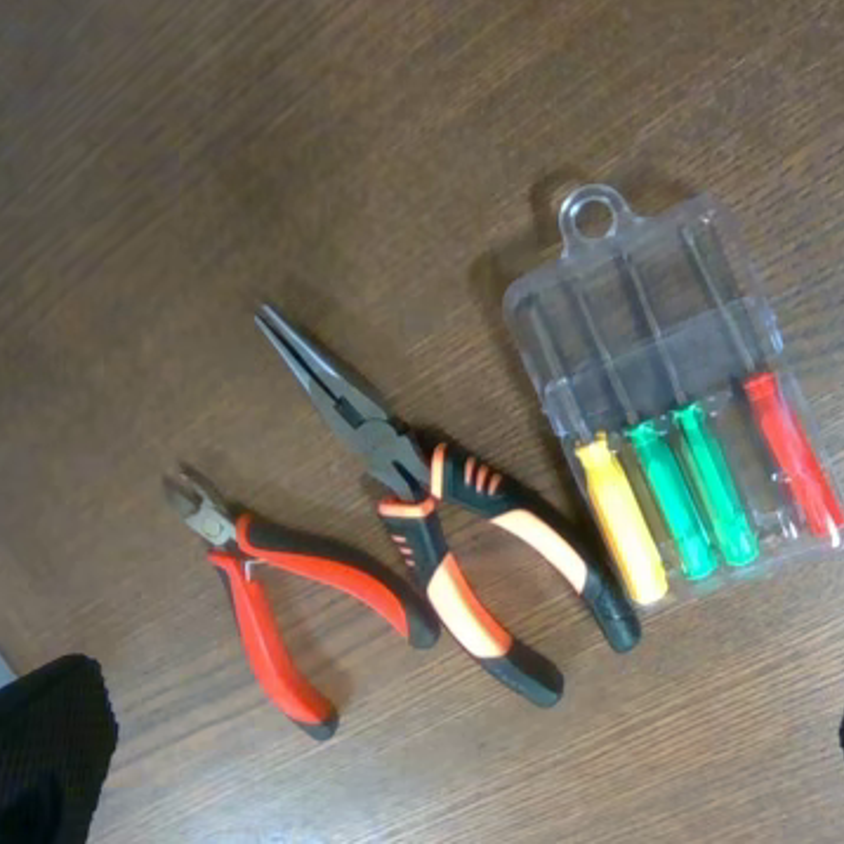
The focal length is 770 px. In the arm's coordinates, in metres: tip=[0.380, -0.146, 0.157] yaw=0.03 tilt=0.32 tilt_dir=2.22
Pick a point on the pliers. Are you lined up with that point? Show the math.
Pliers: pixel (430, 477)
Spot straight below the gripper: (566, 447)
Error right in the picture: about -0.044 m
Error up in the picture: about -0.013 m
Picture right, in the arm's axes = (cos(yaw), sin(yaw)) = (cos(0.03), sin(0.03)) = (1.000, 0.030)
Picture up, in the arm's axes = (-sin(yaw), cos(yaw)) = (-0.030, 1.000)
Move = error right * picture right + error up * picture up = -0.044 * (1.000, 0.030) + (-0.013) * (-0.030, 1.000) = (-0.044, -0.014) m
New position = tip + move = (0.380, -0.146) + (-0.044, -0.014) = (0.336, -0.160) m
Distance to move = sqrt((-0.044)^2 + (-0.014)^2) = 0.046 m
Lined up (within 0.02 m)? 0.046 >= 0.02, so no
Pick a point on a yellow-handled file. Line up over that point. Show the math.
Yellow-handled file: pixel (614, 503)
Spot straight below the gripper: (566, 447)
Error right in the picture: about 0.016 m
Error up in the picture: about -0.016 m
Picture right, in the arm's axes = (cos(yaw), sin(yaw)) = (cos(0.03), sin(0.03)) = (1.000, 0.030)
Picture up, in the arm's axes = (-sin(yaw), cos(yaw)) = (-0.030, 1.000)
Move = error right * picture right + error up * picture up = 0.016 * (1.000, 0.030) + (-0.016) * (-0.030, 1.000) = (0.016, -0.016) m
New position = tip + move = (0.380, -0.146) + (0.016, -0.016) = (0.396, -0.162) m
Distance to move = sqrt(0.016^2 + (-0.016)^2) = 0.023 m
Lined up before moving (within 0.02 m)? 0.023 >= 0.02, so no
